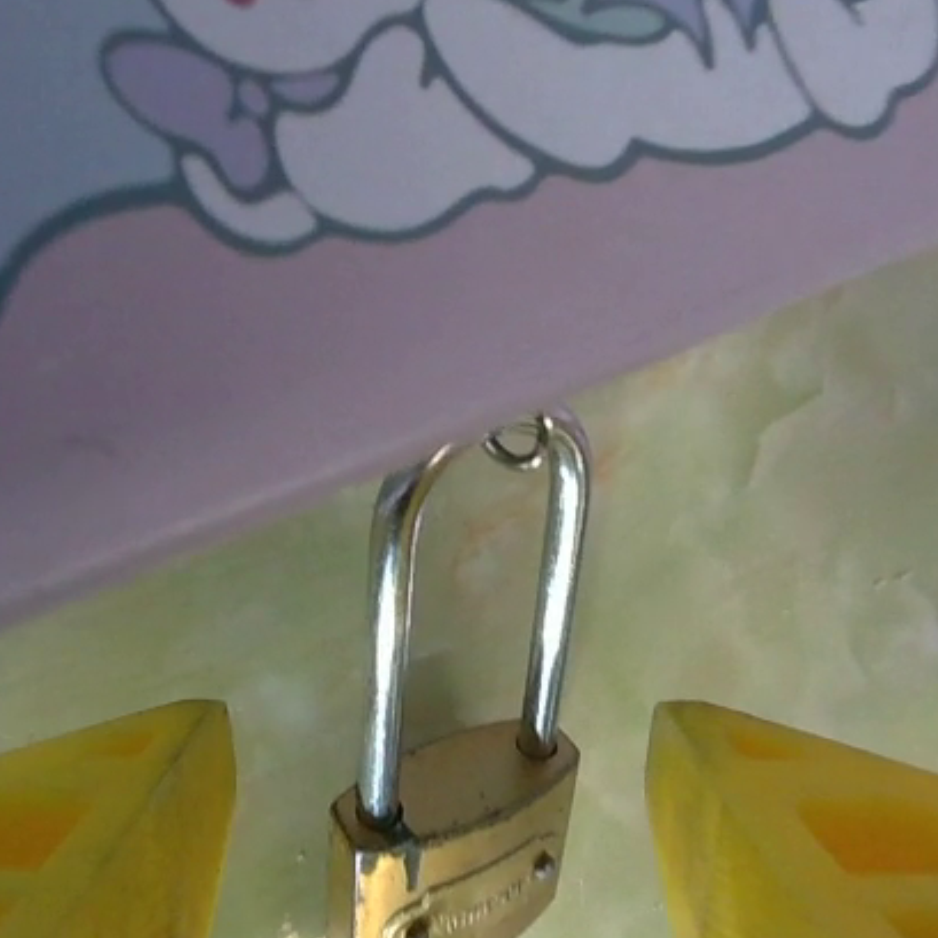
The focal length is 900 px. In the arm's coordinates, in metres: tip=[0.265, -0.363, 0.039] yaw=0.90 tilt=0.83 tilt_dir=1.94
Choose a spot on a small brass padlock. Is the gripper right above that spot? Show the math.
Small brass padlock: pixel (452, 861)
Spot straight below the gripper: (349, 667)
Offset right in the image ≈ 0.004 m
Offset up in the image ≈ -0.018 m
Image right, in the arm's axes = (cos(yaw), sin(yaw)) = (cos(0.90), sin(0.90)) = (0.622, 0.783)
Image up, in the arm's axes = (-sin(yaw), cos(yaw)) = (-0.783, 0.622)
Move = offset right · image right + offset up · image up = 0.004 · (0.622, 0.783) + (-0.018) · (-0.783, 0.622) = (0.017, -0.008) m
New position = tip + move = (0.265, -0.363) + (0.017, -0.008) = (0.282, -0.371) m
Length of the move = √(0.017² + (-0.008)²) = 0.019 m
Lined up (within 0.02 m)? 0.019 < 0.02, so yes
